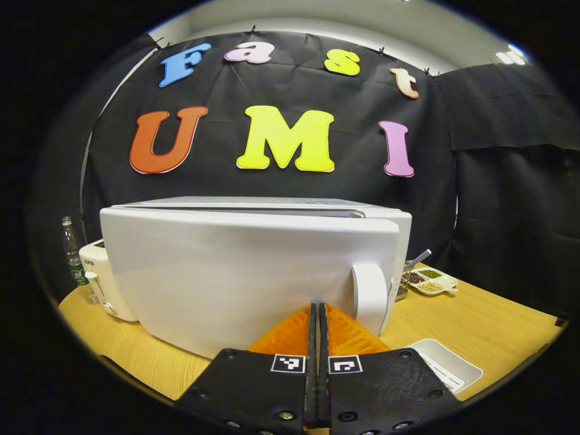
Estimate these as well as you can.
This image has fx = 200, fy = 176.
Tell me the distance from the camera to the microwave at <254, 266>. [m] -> Approximately 0.140 meters.
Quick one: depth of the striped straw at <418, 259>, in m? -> Approximately 0.328 meters.
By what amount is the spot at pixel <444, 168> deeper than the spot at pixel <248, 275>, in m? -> Approximately 0.539 meters.
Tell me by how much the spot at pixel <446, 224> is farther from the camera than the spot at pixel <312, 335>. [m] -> Approximately 0.612 meters.
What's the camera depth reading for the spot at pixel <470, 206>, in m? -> Approximately 0.620 meters.
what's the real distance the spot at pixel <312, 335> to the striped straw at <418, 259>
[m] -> Approximately 0.347 meters.
